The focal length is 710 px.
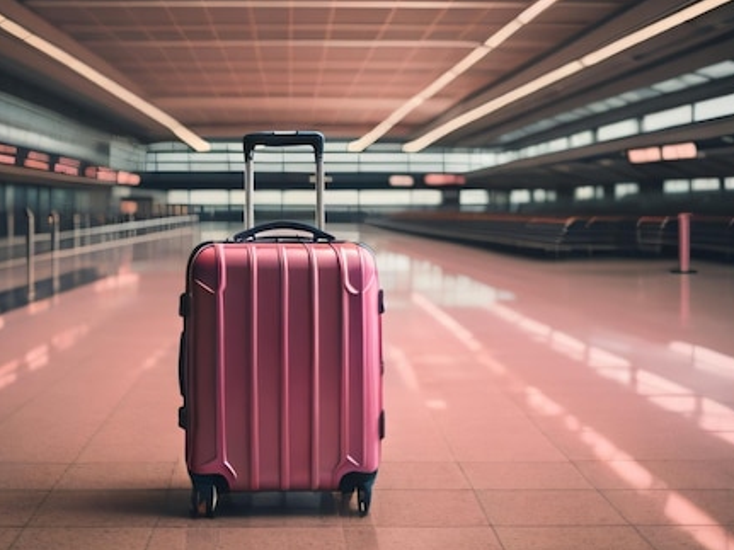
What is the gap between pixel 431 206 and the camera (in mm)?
52926

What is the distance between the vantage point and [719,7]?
12494 millimetres

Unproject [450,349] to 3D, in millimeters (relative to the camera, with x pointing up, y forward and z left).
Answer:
(-616, 6007, -683)

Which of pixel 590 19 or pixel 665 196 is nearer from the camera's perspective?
pixel 590 19

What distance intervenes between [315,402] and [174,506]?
705mm

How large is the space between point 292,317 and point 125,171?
3758cm

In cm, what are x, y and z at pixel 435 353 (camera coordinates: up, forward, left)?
(-63, 585, -54)

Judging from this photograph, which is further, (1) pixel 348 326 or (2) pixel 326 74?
(2) pixel 326 74

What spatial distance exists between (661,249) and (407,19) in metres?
8.87

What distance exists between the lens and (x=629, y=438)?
12.2 feet

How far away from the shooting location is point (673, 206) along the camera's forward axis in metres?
23.5

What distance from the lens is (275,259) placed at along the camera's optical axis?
2.60 meters

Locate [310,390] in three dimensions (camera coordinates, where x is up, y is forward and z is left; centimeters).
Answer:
(-43, 265, 21)

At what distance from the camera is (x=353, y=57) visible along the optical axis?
58.7ft

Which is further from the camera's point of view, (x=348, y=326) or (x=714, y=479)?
(x=714, y=479)

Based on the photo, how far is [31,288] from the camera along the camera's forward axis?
375 inches

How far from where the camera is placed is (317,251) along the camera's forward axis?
2.64 m

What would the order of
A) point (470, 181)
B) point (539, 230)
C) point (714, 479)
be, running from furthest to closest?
point (470, 181) → point (539, 230) → point (714, 479)

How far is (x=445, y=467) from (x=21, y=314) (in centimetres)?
619

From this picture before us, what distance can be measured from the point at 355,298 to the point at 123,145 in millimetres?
40432

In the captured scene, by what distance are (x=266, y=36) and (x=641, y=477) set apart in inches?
555

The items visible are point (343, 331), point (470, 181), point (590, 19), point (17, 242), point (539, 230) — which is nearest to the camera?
point (343, 331)

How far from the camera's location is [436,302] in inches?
359
